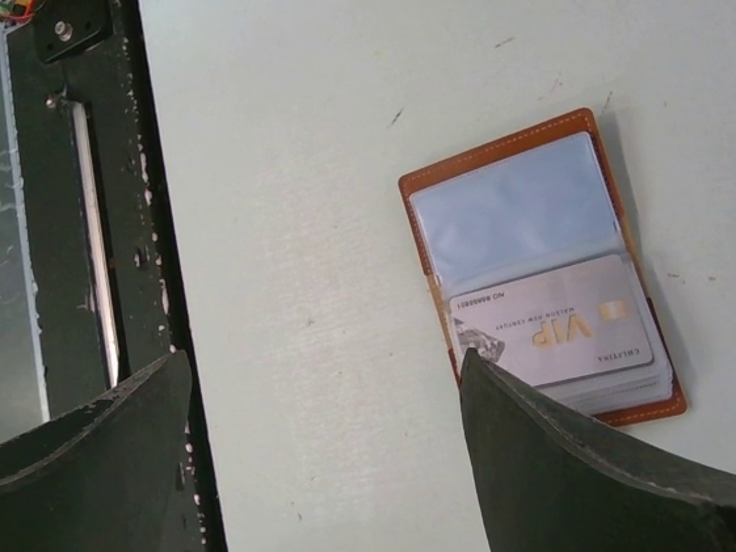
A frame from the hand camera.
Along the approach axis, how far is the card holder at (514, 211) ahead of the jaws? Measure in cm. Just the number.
13.9
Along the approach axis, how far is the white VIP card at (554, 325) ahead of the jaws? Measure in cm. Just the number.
8.5
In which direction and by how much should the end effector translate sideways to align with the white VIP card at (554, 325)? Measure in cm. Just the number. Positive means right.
+11.3
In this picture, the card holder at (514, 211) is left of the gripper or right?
right
